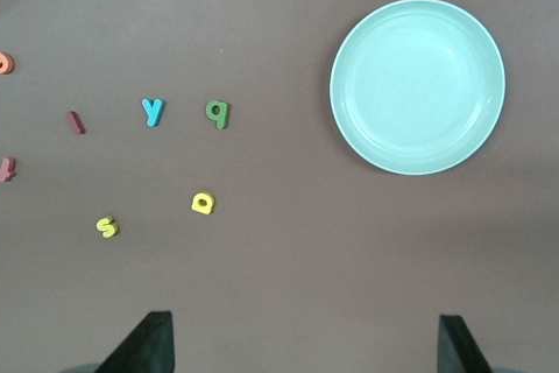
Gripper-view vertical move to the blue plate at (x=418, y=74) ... up
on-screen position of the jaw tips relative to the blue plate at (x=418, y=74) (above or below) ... below
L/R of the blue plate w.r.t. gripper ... right
